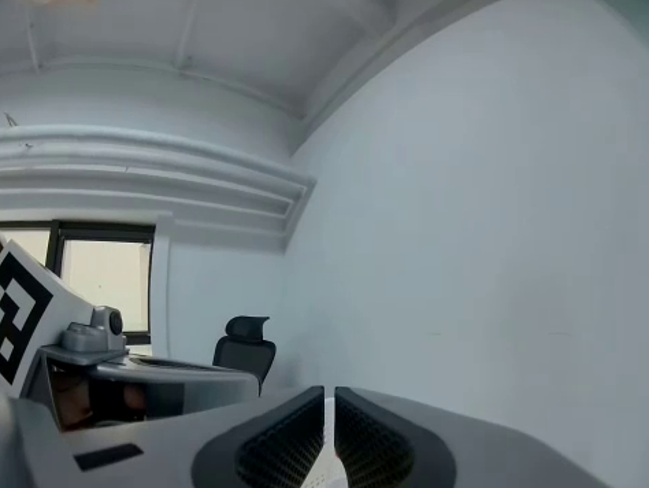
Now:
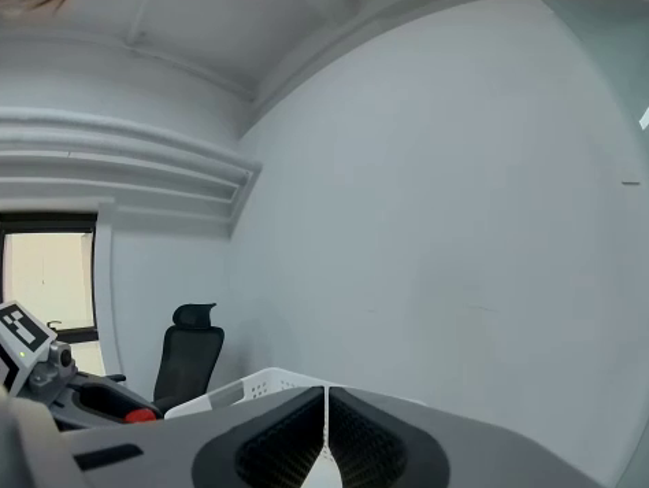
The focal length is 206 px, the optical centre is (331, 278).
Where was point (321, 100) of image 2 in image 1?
[372, 110]
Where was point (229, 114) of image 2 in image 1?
[279, 131]
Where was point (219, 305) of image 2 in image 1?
[272, 318]
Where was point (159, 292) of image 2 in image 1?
[214, 303]
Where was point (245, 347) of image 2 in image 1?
[295, 362]
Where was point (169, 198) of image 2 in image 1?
[224, 213]
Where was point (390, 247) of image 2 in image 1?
[460, 262]
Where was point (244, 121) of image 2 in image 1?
[294, 137]
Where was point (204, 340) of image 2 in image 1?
[256, 353]
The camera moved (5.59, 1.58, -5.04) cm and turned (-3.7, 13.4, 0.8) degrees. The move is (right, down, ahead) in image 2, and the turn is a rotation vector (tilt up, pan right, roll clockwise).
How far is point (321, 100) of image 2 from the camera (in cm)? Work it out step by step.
Match in image 1: (372, 110)
Lens distortion: too large to triangulate
Estimated depth ≈ 101.2 cm
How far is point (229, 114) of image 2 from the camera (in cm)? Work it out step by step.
Match in image 1: (279, 131)
Lens distortion: too large to triangulate
Estimated depth ≈ 150.5 cm
